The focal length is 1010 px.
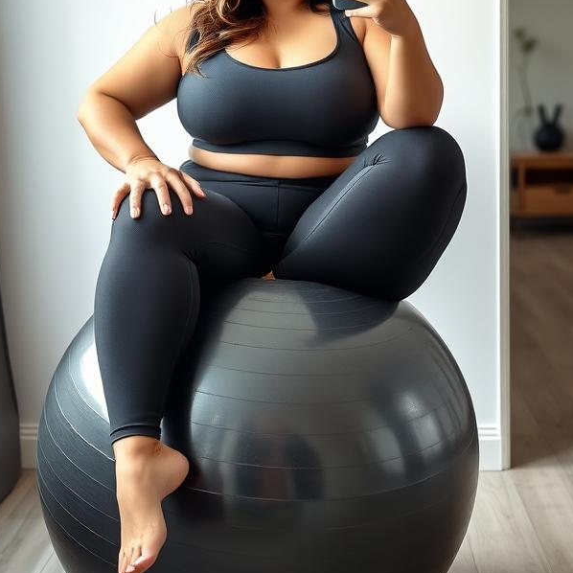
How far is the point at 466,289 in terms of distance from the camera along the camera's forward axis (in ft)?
8.45

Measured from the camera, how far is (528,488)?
98.1 inches

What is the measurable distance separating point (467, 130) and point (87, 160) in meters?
0.95

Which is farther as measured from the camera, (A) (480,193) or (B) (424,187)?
(A) (480,193)

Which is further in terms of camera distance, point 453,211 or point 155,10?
point 155,10

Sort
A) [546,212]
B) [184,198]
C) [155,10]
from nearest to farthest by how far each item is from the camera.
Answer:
[184,198]
[155,10]
[546,212]

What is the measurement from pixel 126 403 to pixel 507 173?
53.0 inches

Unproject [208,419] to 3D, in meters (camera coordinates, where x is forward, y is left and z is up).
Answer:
(1.47, 0.11, -0.19)

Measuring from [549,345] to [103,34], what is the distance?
203cm

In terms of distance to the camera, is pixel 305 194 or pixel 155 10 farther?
pixel 155 10

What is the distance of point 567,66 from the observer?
21.9 ft

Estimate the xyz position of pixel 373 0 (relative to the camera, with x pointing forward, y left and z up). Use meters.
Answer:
(1.52, -0.13, 0.44)

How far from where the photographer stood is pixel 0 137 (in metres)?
2.54

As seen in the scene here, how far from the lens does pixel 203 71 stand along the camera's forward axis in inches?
69.1

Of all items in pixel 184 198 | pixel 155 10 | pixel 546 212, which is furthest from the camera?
pixel 546 212

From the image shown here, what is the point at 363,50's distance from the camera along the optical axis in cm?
176

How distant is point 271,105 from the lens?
1.72 meters

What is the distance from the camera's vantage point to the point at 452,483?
158cm

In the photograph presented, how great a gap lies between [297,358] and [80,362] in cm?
38

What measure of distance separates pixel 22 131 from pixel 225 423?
136 centimetres

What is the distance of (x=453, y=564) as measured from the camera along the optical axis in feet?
6.92

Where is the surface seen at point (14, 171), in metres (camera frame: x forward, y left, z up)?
(2.56, 0.69, 0.29)

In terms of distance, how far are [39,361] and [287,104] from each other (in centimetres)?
125
